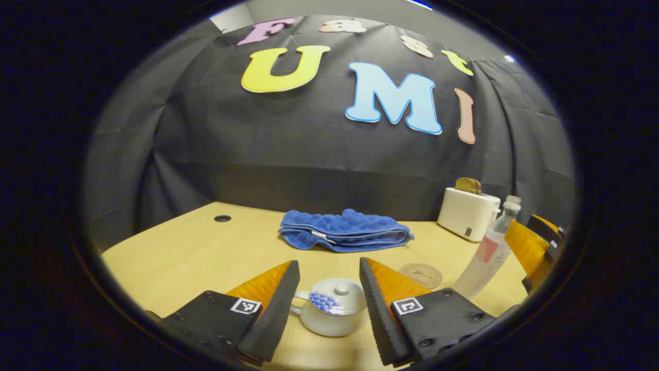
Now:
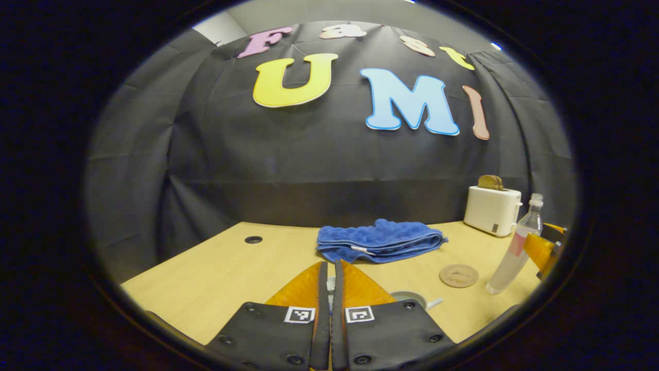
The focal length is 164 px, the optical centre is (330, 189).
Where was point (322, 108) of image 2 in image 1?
[304, 96]
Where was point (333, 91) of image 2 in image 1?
[319, 81]
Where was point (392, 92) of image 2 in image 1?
[377, 86]
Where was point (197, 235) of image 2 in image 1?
[172, 211]
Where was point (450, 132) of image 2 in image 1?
[432, 130]
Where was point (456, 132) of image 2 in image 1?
[438, 131]
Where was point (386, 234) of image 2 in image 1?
[351, 224]
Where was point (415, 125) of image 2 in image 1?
[395, 120]
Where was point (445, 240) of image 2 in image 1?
[411, 237]
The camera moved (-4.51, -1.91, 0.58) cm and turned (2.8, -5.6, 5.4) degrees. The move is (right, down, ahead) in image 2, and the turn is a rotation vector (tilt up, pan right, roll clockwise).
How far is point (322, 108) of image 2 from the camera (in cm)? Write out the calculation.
Same point in image 1: (304, 96)
Lens distortion: too large to triangulate
Depth ≈ 50.5 cm
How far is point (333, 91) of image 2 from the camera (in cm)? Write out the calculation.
Same point in image 1: (319, 81)
Lens distortion: too large to triangulate
Depth ≈ 49.6 cm
